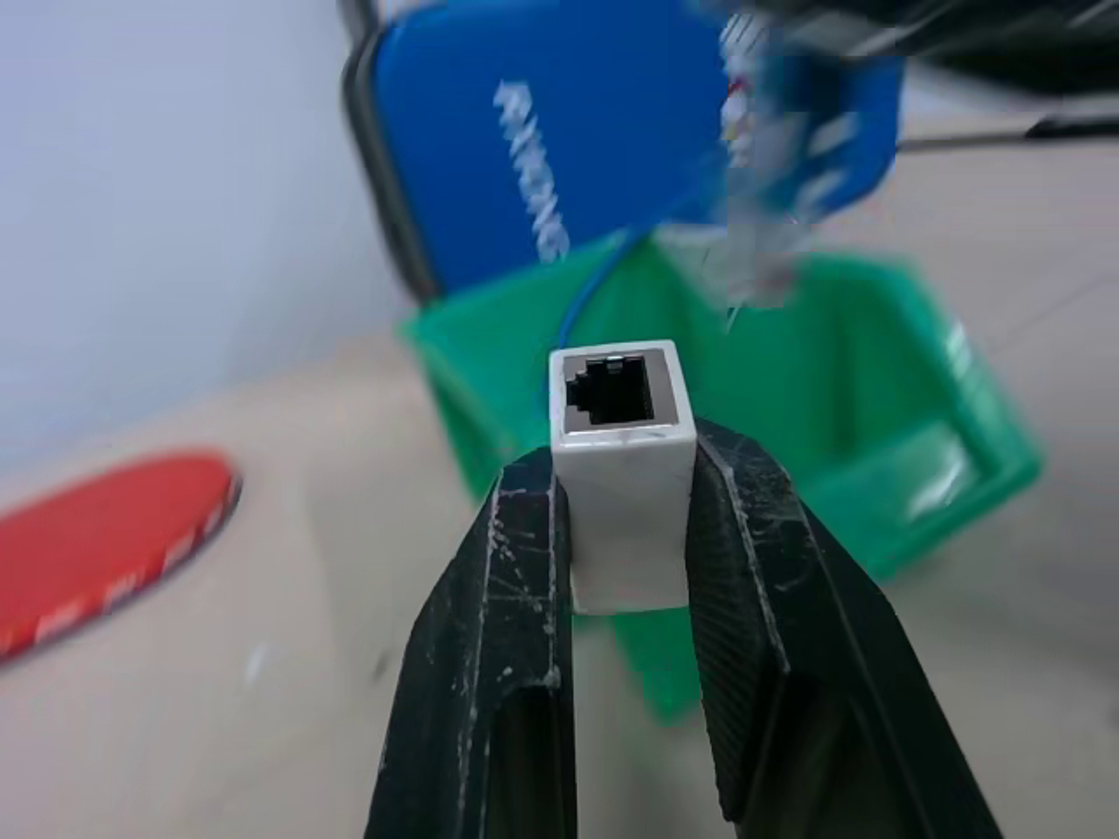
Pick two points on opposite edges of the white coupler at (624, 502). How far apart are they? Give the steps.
Physical size: about 3.8 cm
Endpoints: (619, 343), (629, 610)
Size in the image = sqrt((629 - 619)^2 + (610 - 343)^2) = 267 px
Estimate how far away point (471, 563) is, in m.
0.069
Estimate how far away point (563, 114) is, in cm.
38.5
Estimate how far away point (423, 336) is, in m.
0.264
